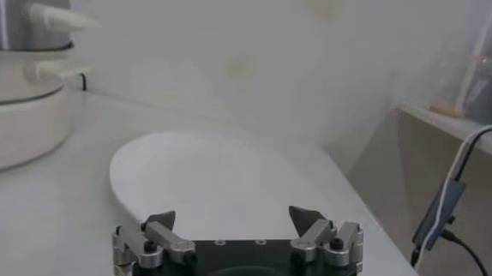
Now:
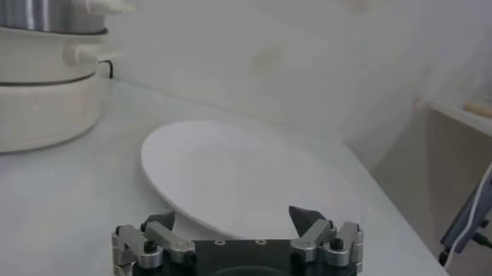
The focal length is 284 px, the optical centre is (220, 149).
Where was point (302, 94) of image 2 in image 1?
[276, 101]
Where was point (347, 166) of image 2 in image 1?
[322, 170]
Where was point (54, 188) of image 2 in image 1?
[19, 209]
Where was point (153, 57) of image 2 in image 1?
[127, 69]
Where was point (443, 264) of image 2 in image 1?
[414, 263]
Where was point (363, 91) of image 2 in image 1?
[335, 95]
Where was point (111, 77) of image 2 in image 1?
[84, 89]
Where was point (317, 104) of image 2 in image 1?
[292, 109]
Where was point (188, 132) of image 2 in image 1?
[161, 144]
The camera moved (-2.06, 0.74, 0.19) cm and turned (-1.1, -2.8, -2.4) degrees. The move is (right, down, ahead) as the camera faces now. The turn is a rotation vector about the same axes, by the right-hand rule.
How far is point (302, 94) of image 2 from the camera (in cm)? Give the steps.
Same point in image 1: (276, 101)
Lens distortion: small
With the camera's turn undone = (276, 101) rotated by (1.1, 2.8, 2.4) degrees = (293, 98)
Shift in x = 293 − 302 = -9 px, too small to triangulate
Estimated depth ≈ 68.2 cm
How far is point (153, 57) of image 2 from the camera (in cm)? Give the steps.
Same point in image 1: (127, 69)
Lens distortion: small
With the camera's turn undone = (127, 69) rotated by (1.1, 2.8, 2.4) degrees = (145, 61)
Shift in x = 145 − 153 = -8 px, too small to triangulate
Estimated depth ≈ 68.3 cm
